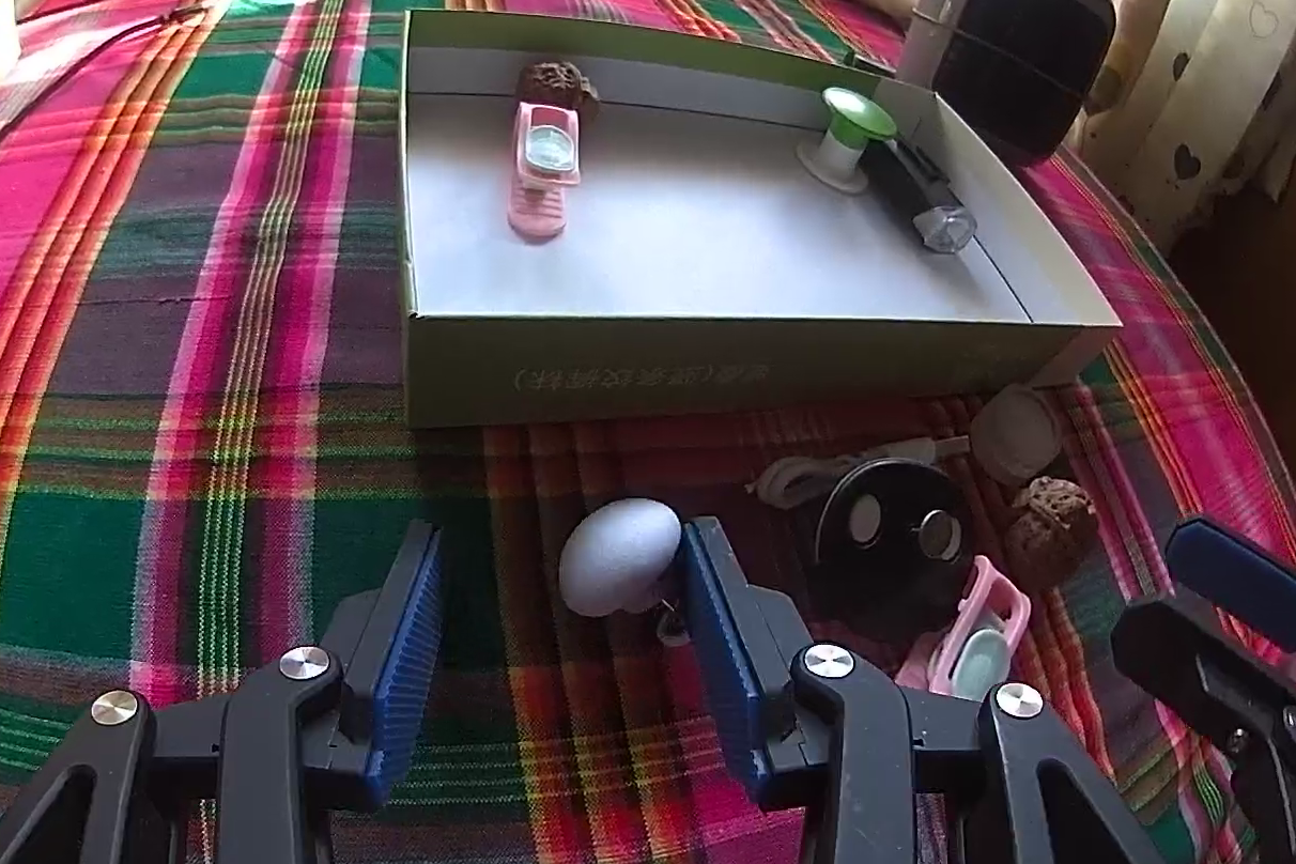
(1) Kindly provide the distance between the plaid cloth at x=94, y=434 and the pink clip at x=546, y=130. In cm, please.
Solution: The vector from the plaid cloth at x=94, y=434 to the pink clip at x=546, y=130 has a length of 14.5 centimetres.
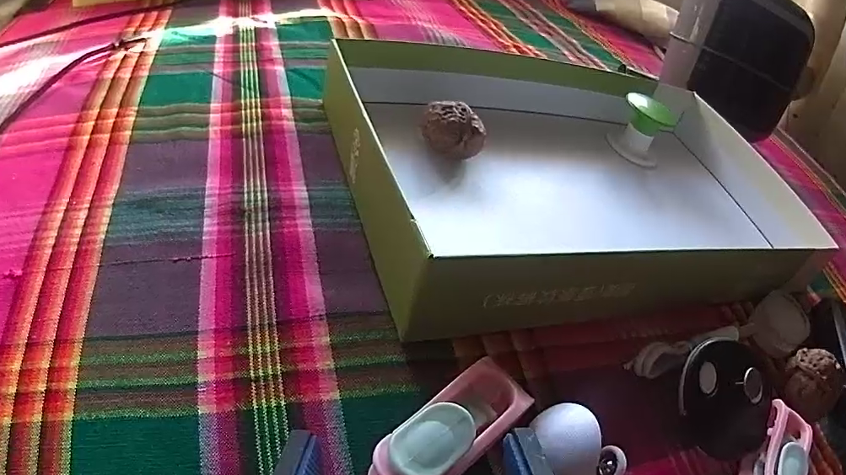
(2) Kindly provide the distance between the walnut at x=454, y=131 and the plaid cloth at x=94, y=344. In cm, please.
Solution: The vector from the walnut at x=454, y=131 to the plaid cloth at x=94, y=344 has a length of 15.7 centimetres.
